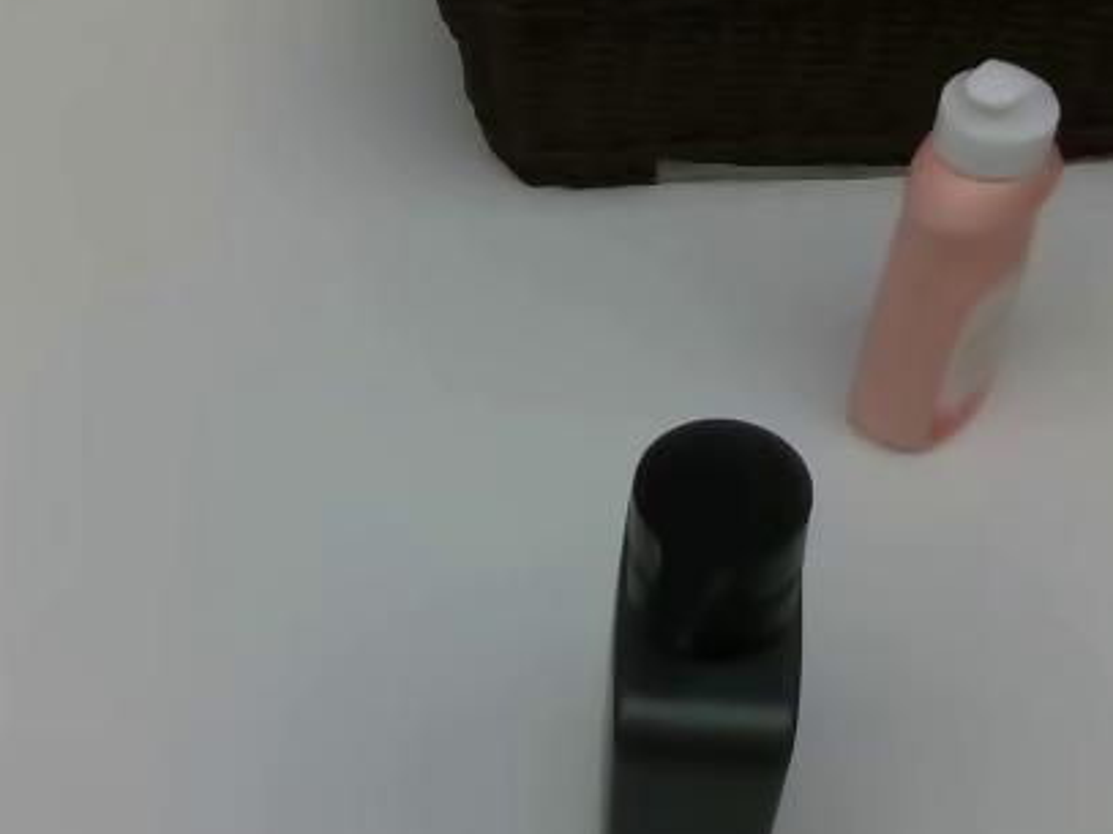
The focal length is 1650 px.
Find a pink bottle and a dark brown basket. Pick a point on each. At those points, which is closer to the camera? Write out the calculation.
Pink bottle: at (953, 265), depth: about 40.3 cm
Dark brown basket: at (852, 61), depth: about 48.9 cm
Compare the depths: 40.3 < 48.9
Answer: pink bottle
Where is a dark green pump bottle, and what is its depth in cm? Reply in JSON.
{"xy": [713, 718], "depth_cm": 29.3}
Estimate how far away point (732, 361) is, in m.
0.49
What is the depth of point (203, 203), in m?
0.53
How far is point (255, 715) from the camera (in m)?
0.42
